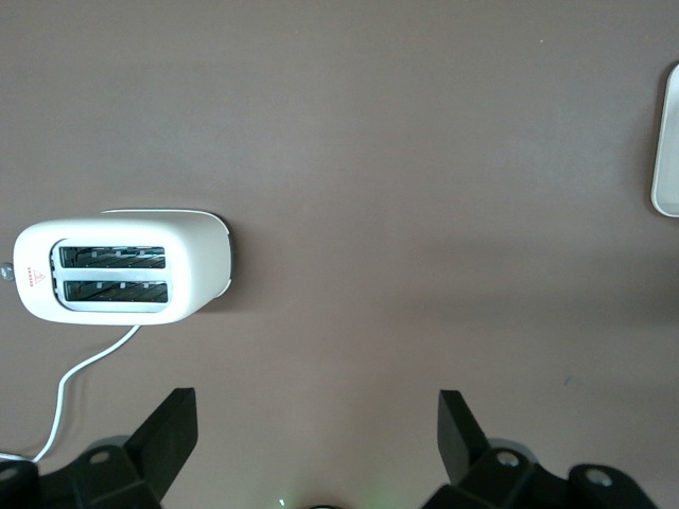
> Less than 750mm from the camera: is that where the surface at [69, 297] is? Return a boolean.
true
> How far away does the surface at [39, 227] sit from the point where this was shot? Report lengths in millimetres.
approximately 487mm
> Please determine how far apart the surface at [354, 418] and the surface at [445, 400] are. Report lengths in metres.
approximately 0.566m
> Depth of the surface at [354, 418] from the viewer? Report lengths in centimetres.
approximately 67.8cm
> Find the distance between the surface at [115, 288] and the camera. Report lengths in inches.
approximately 21.9in
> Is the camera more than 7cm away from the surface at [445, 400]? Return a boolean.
true
